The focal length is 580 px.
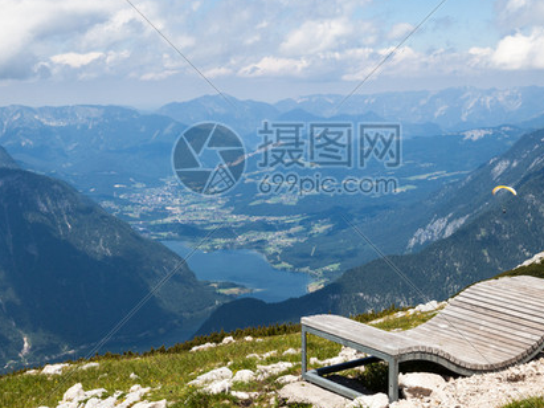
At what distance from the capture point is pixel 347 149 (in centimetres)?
2624

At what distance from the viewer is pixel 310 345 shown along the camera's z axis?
48.4 ft

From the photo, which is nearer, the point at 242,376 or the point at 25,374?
the point at 242,376

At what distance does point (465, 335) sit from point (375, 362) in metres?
1.88

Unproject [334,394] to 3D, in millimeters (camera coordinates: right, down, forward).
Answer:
(1086, 3246, 10218)

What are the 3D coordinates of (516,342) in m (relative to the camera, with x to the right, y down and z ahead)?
(4.67, 2.61, 11.12)

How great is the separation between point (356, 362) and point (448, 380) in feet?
6.49

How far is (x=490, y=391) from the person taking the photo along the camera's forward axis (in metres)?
9.57

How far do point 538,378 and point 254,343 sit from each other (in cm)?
965

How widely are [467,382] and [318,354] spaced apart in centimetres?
399

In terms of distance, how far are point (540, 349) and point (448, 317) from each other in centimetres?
216

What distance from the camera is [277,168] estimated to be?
119ft

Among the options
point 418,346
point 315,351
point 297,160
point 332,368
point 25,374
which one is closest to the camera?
point 418,346

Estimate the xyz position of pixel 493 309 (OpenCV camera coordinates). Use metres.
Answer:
(4.67, 2.19, 12.27)

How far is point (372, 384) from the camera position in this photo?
11020 mm

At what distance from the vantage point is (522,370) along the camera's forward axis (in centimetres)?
1068

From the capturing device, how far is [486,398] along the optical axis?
9.26 meters

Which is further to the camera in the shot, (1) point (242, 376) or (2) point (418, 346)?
(1) point (242, 376)

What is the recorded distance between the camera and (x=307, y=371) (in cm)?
1155

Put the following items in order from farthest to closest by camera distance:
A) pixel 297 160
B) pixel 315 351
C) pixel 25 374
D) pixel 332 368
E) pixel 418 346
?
1. pixel 297 160
2. pixel 25 374
3. pixel 315 351
4. pixel 332 368
5. pixel 418 346

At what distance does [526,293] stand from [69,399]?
10.5 meters

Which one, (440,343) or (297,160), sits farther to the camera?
(297,160)

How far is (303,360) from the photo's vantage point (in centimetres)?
1124
